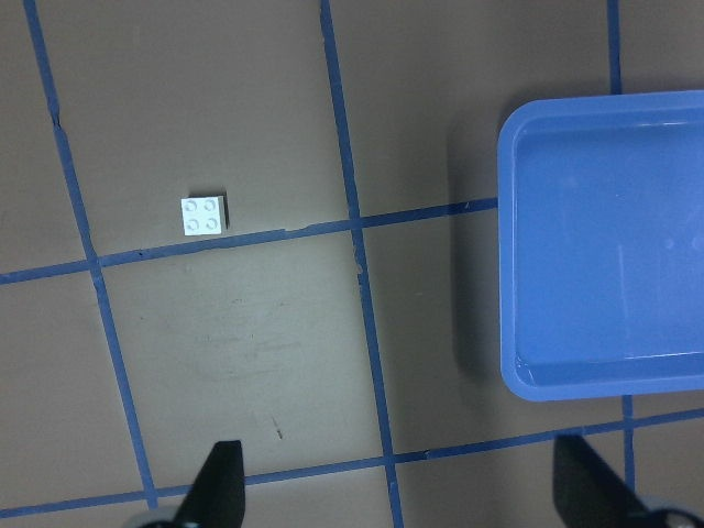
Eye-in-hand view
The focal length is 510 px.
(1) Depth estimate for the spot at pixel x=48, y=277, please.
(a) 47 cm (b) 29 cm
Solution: a
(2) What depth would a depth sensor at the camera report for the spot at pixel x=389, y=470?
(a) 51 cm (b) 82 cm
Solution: a
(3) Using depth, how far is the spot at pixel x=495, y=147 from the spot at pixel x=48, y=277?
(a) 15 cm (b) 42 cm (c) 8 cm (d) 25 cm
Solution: b
